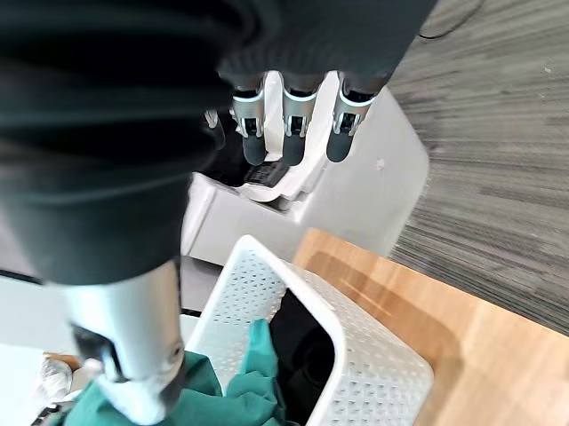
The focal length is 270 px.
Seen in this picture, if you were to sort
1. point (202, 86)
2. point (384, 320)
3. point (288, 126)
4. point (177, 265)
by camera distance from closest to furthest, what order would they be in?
1. point (202, 86)
2. point (177, 265)
3. point (288, 126)
4. point (384, 320)

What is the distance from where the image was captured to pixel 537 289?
584 millimetres

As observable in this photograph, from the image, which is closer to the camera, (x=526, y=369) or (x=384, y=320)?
(x=526, y=369)

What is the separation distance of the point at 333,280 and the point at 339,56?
1.209 ft

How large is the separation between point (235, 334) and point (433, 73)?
1118 millimetres

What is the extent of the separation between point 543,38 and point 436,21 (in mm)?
429

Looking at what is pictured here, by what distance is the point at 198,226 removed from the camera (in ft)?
1.97

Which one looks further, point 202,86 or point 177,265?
point 177,265

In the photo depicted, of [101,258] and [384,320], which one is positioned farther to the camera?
[384,320]

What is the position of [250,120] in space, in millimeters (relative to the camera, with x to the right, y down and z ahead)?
(-15, -57, 148)

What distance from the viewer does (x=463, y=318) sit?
247mm

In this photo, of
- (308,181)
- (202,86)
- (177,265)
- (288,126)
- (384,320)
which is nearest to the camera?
(202,86)

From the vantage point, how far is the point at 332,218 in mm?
696

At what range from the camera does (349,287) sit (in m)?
0.37

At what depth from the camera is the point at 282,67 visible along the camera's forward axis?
65 millimetres

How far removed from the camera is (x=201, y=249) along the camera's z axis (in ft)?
2.03

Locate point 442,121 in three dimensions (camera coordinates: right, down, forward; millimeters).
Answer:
(551, -340, 893)

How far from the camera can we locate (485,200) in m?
0.72

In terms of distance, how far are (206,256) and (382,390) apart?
491mm

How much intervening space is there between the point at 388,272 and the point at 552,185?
0.62 m

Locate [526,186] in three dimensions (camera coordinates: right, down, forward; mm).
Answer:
(629, -91, 668)

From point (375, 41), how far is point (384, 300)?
1.025 ft

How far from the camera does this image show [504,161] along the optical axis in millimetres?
723
